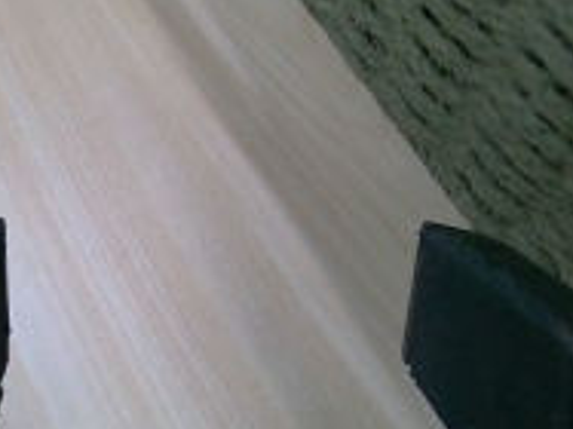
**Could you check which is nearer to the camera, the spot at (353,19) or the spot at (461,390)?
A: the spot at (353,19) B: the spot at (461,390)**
B

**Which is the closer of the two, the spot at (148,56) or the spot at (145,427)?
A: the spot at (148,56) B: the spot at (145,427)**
B

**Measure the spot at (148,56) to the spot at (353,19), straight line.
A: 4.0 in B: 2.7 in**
B

